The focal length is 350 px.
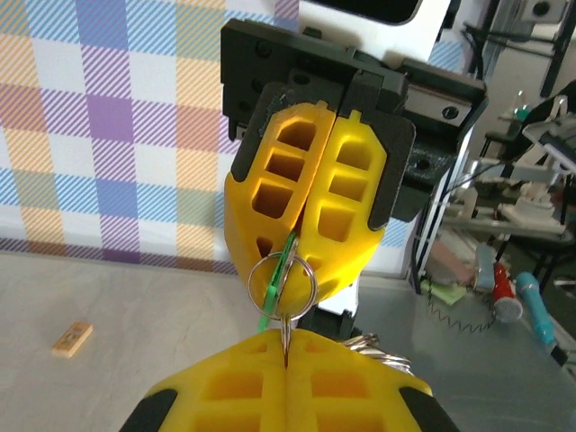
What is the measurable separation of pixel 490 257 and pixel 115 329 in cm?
86.5

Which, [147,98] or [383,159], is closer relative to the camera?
[383,159]

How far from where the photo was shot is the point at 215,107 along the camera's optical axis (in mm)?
701

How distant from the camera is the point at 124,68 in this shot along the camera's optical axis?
66.8 centimetres

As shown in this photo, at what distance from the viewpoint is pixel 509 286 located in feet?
2.657

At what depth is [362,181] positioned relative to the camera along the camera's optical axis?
0.357 feet

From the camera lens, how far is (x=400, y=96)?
0.391ft

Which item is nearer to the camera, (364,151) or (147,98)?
(364,151)

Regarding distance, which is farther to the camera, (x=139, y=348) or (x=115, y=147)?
(x=115, y=147)

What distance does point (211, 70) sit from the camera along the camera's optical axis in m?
0.671

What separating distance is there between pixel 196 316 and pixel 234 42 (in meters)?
0.600

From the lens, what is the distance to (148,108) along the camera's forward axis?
70.1 cm

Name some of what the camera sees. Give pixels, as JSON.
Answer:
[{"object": "small silver ring", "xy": [282, 283]}]

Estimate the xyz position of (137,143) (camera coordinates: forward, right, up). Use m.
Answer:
(0.733, -0.303, 0.153)

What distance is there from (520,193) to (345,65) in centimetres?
140.2

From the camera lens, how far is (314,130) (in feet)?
0.372

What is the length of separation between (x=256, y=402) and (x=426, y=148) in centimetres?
12.1

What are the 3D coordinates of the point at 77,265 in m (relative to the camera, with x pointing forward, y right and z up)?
(0.744, -0.435, -0.103)
